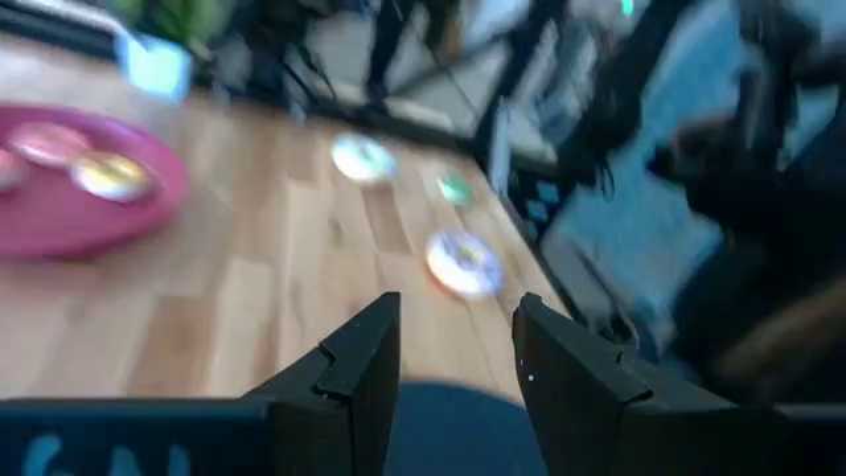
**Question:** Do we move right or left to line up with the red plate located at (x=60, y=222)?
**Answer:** left

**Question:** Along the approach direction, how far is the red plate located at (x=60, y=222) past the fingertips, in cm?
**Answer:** 20.7

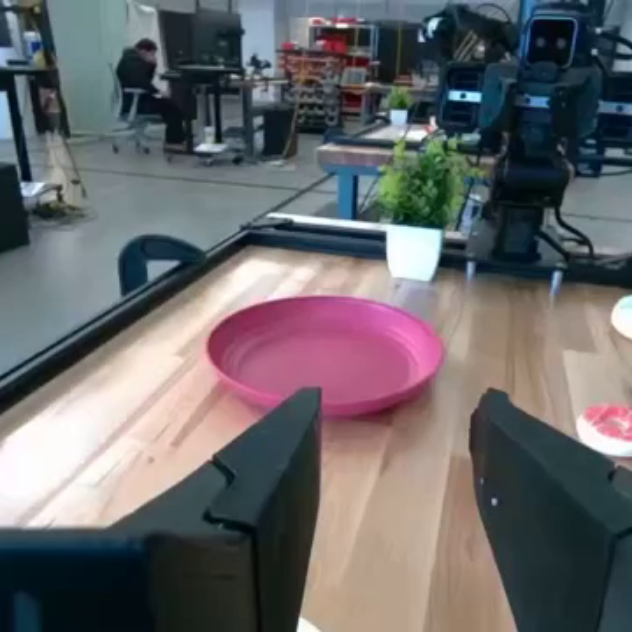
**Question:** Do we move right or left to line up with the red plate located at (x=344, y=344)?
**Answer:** left

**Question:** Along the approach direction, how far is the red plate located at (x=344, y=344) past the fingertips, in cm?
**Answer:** 39.3

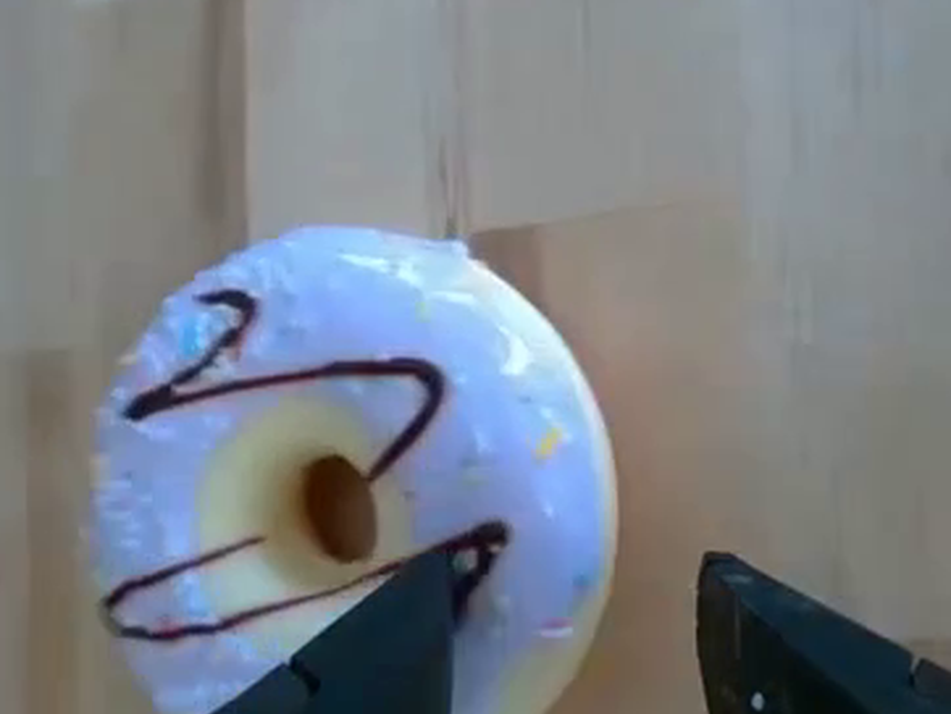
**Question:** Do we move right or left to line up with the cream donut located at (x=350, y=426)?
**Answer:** left

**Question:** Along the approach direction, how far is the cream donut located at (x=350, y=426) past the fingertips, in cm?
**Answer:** 1.1

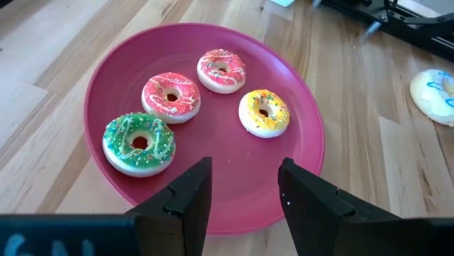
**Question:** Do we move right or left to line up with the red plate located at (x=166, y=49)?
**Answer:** left

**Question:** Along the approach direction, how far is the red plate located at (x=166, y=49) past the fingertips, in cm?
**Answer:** 14.3

